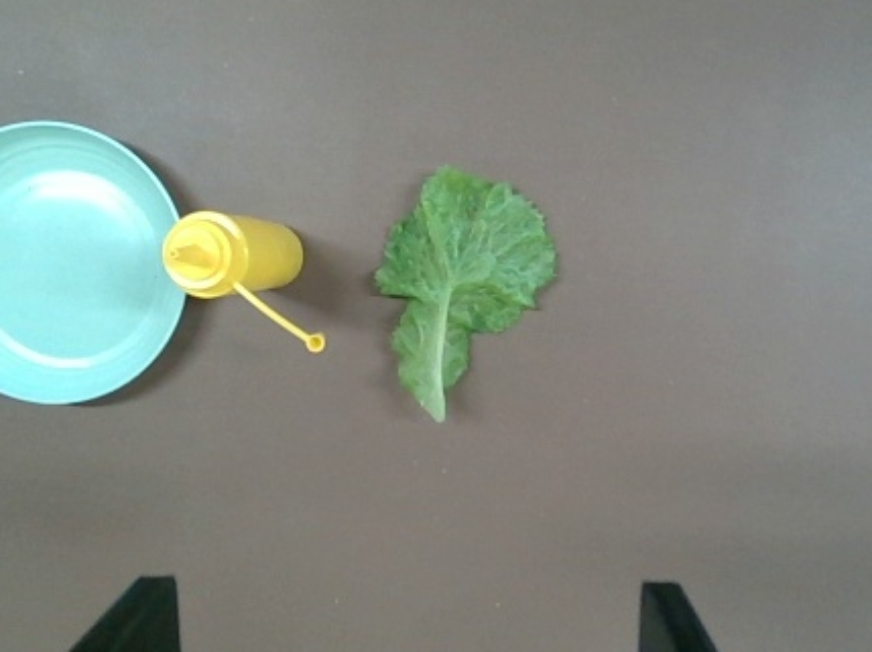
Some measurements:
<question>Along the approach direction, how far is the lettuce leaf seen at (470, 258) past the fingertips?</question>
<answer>Still 395 mm.</answer>
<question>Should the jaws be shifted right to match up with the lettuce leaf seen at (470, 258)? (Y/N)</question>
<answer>Y</answer>
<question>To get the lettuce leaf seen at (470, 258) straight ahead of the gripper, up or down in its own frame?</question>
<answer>The gripper should go up.</answer>
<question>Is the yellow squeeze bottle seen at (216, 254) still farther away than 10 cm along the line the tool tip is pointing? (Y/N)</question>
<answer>Y</answer>
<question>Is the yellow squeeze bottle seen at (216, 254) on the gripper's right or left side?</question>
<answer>My answer: left.</answer>
